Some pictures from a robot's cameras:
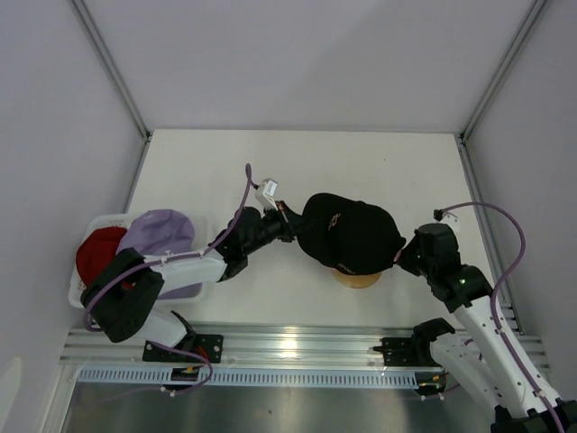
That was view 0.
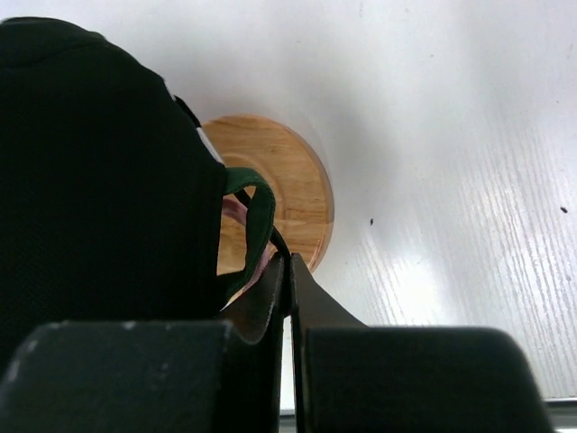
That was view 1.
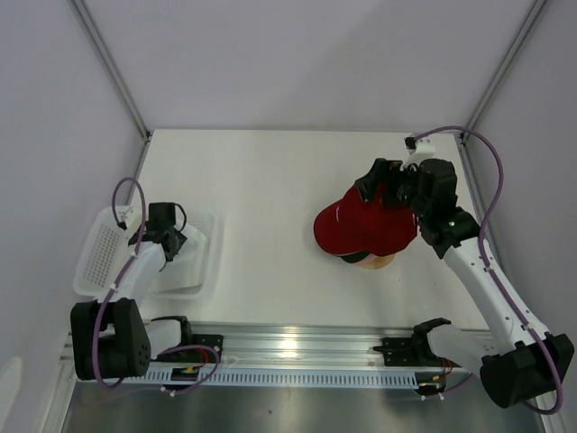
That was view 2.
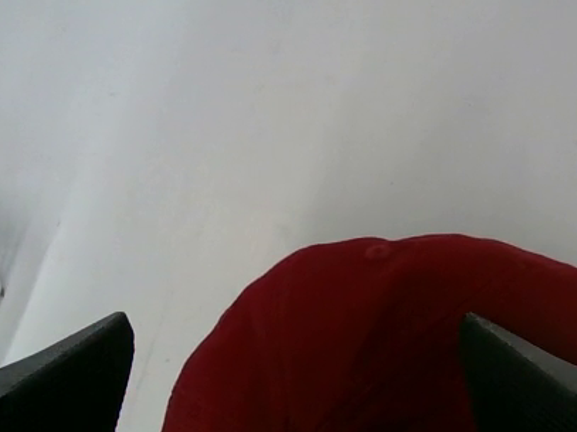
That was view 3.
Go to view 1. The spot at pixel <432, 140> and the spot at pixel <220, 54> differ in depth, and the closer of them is the spot at pixel <432, 140>.
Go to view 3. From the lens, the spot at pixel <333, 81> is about 512 millimetres away.
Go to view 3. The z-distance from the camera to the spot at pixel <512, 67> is 452 millimetres.
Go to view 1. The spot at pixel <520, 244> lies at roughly 230 millimetres from the camera.
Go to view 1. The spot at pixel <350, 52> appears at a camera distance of 254 millimetres.
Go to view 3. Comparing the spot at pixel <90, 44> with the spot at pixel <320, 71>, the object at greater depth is the spot at pixel <90, 44>.
